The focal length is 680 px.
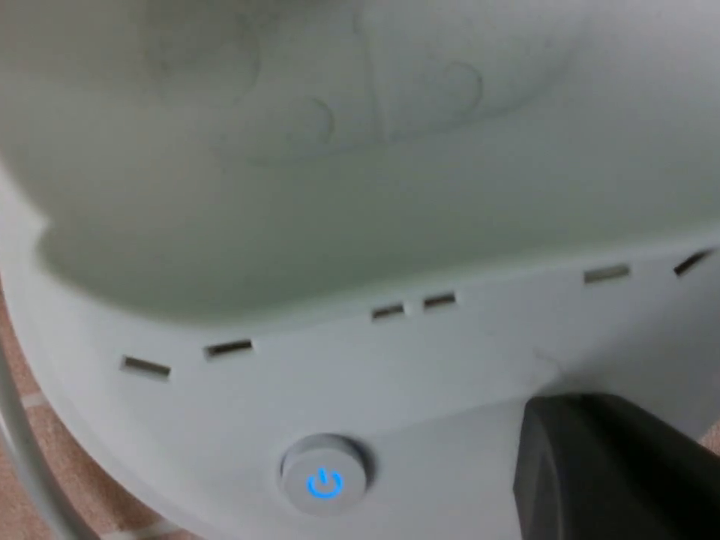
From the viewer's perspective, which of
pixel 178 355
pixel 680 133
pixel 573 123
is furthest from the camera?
pixel 178 355

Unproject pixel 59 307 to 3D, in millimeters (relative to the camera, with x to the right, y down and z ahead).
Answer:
(-50, 6, 111)

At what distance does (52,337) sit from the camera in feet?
0.371

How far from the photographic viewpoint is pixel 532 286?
117 mm

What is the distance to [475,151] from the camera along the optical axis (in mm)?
101

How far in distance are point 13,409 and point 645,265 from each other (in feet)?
0.407

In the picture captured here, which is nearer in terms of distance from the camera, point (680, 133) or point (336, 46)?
point (680, 133)

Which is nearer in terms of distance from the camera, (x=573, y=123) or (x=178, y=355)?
(x=573, y=123)

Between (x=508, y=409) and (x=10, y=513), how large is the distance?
0.120 meters

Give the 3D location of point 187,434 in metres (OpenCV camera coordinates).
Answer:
(-0.031, 0.030, 0.119)

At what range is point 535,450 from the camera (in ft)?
0.358

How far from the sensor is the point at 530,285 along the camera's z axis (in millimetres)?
117

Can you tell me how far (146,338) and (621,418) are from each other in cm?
7.7

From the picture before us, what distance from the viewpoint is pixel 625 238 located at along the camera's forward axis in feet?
0.204

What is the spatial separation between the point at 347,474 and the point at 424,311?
0.033 metres

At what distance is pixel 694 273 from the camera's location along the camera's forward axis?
0.396 feet

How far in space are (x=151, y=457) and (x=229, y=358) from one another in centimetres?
2.5

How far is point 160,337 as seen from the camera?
4.44 inches

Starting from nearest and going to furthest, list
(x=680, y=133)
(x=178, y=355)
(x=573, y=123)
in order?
(x=680, y=133) < (x=573, y=123) < (x=178, y=355)

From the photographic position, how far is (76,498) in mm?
156

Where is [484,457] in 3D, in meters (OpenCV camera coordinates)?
(0.023, 0.035, 0.128)

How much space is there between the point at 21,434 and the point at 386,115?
0.098 m

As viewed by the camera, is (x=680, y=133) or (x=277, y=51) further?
(x=277, y=51)
